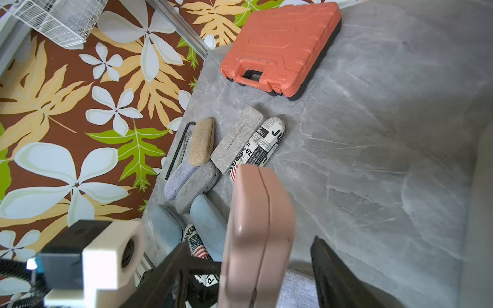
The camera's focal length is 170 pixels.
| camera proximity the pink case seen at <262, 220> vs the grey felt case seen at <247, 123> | The pink case. |
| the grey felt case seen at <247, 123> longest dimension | 16 cm. |
